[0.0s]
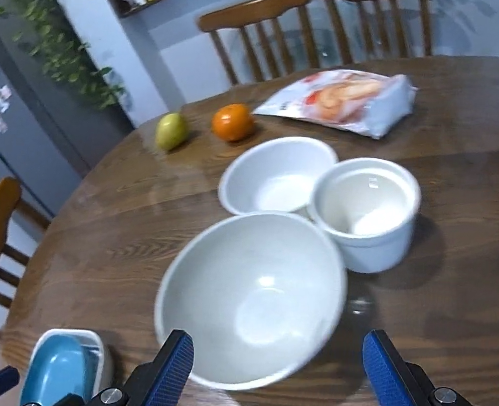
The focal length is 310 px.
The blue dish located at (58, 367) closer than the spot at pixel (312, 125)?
yes

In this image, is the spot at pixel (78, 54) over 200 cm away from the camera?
no

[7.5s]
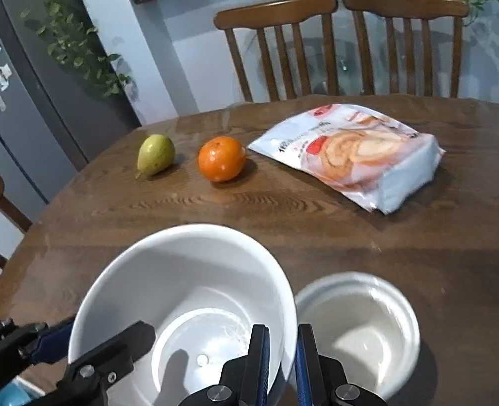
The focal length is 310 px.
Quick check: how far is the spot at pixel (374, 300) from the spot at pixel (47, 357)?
roughly 19.6 cm

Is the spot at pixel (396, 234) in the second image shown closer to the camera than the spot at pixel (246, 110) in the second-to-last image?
yes

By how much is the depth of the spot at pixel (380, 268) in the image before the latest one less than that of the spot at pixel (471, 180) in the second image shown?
6.6 cm

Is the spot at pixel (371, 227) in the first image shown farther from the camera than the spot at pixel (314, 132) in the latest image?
no

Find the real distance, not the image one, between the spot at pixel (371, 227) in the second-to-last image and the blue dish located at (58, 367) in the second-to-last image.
roughly 38.1 cm

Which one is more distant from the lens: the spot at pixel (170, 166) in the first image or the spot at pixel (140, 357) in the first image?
the spot at pixel (170, 166) in the first image

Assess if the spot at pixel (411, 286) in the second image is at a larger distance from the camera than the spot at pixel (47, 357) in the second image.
yes

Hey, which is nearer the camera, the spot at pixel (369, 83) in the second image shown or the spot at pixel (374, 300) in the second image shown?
the spot at pixel (374, 300) in the second image shown

